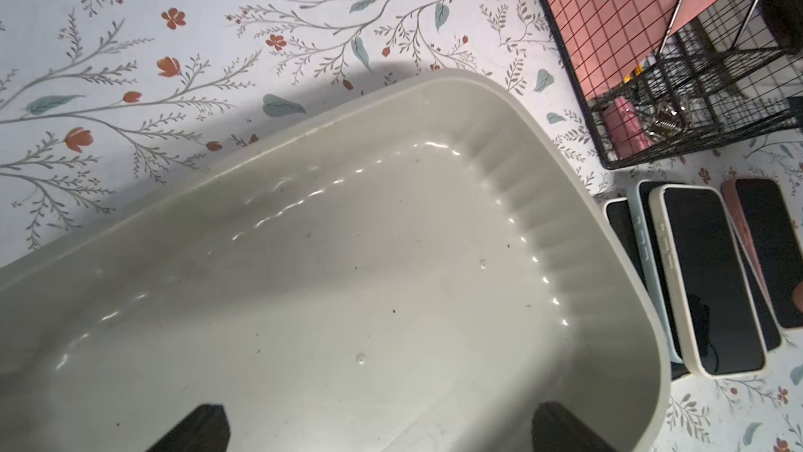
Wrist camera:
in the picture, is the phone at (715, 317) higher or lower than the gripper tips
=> Higher.
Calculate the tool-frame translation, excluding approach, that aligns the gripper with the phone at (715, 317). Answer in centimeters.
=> 28.1 centimeters right, 8.9 centimeters down.
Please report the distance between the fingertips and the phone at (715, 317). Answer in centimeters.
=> Roughly 33.0 centimeters.
